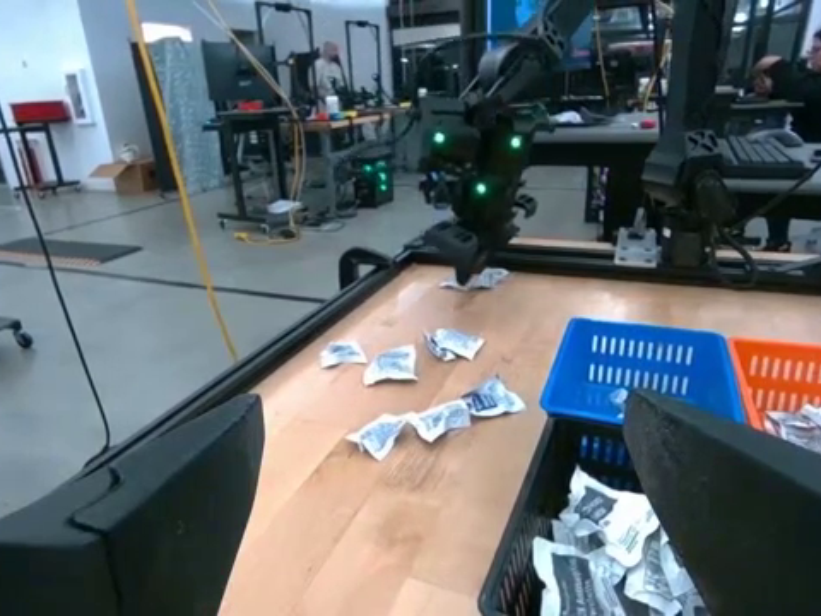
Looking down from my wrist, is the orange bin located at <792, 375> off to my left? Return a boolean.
False
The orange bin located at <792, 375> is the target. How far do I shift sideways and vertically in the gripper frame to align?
29.3 cm right, 12.9 cm down.
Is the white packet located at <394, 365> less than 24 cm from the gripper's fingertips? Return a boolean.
False
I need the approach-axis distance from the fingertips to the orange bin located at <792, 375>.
27.7 cm.
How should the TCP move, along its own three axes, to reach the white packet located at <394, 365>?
0.7 cm left, 17.2 cm down, 38.5 cm forward.
